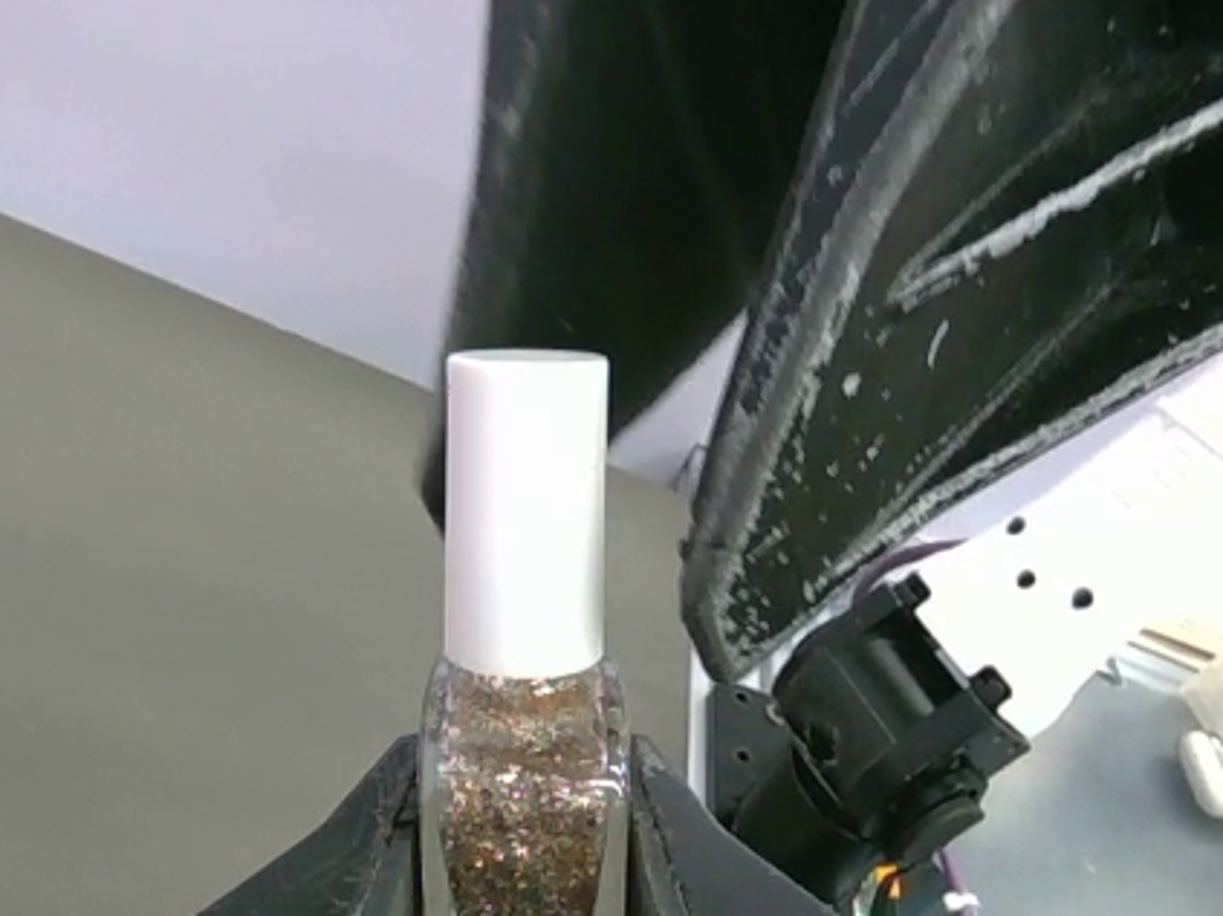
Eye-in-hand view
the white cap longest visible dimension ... 3 centimetres
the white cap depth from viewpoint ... 10 centimetres
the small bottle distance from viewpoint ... 11 centimetres
